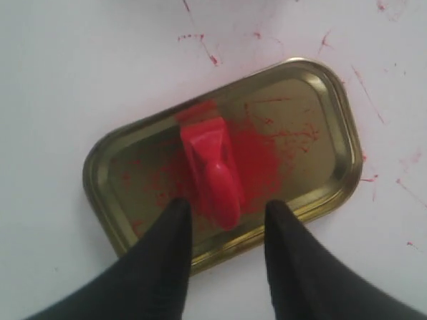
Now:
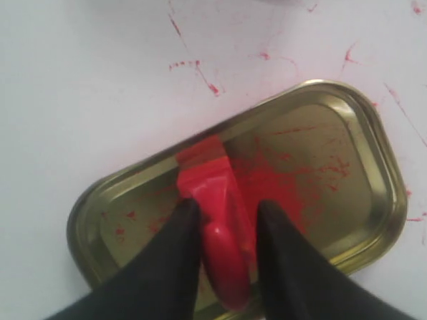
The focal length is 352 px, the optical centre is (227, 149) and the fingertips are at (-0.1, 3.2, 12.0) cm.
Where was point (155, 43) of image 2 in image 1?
[167, 17]
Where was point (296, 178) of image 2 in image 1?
[276, 140]
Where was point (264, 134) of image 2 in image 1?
[252, 101]
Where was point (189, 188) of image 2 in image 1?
[191, 138]
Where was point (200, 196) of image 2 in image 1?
[200, 146]
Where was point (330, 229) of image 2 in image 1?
[300, 184]
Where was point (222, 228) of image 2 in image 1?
[221, 164]
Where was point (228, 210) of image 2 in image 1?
[222, 158]
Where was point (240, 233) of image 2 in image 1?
[231, 175]
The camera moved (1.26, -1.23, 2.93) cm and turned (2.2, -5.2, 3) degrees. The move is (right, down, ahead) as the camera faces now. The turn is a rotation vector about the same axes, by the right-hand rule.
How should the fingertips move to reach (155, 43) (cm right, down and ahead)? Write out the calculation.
Match in image 1: (167, 17)
Lens distortion: small
Without the rotation = (167, 17) rotated by (-2.2, 5.2, -3) degrees = (194, 36)
Disparity in x = 194 - 155 = 39 px
Pixels from centre = 194 - 227 = -33 px
Depth = (focal length * move right - pixels from centre * move ahead) / disparity = (352 * 1.26 - (-33) * 2.93) / 39 = (443.52 - (-96.69)) / 39 = 540.21 / 39 = 13.9 cm
Right of the camera = (x - centre x) * depth / focal length = (155 - 227) * 13.9 / 352 = -2.8 cm
Down from the camera = (y - centre y) * depth / focal length = (43 - 149) * 13.9 / 352 = -4.2 cm
From the fingertips = (right, down, depth) - fingertips = (-2.8, -4.2, 13.9) - (-0.1, 3.2, 12.0) = (-2.7, -7.4, 1.9) cm
Between the fingers? no
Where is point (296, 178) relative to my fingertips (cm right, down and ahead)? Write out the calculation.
Match in image 1: (276, 140)
Lens distortion: small
Without the rotation = (276, 140) rotated by (-2.2, 5.2, -3) degrees = (309, 150)
Disparity in y = 150 - 178 = -28 px
Pixels from centre = 150 - 149 = 1 px
Depth = (focal length * move down - pixels from centre * move ahead) / disparity = (352 * (-1.23) - 1 * 2.93) / (-28) = (-432.96 - 2.93) / (-28) = -435.89 / (-28) = 15.6 cm
Right of the camera = (x - centre x) * depth / focal length = (296 - 227) * 15.6 / 352 = 3.1 cm
Down from the camera = (y - centre y) * depth / focal length = (178 - 149) * 15.6 / 352 = 1.3 cm
From the fingertips = (right, down, depth) - fingertips = (3.1, 1.3, 15.6) - (-0.1, 3.2, 12.0) = (3.2, -1.9, 3.6) cm
Between the fingers? no
